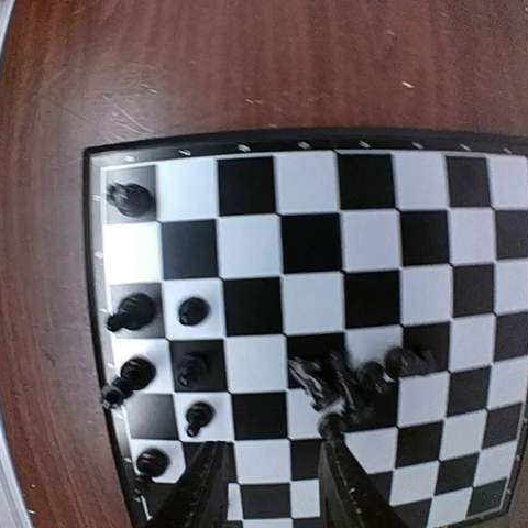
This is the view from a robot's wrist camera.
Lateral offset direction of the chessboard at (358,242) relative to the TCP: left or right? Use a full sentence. To grasp the chessboard at (358,242), the jaws have to slide right.
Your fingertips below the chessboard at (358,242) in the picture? Yes.
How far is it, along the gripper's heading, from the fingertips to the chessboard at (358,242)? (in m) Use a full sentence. Counting only the direction the gripper points, the chessboard at (358,242) is ahead of the jaw tips by 0.118 m.
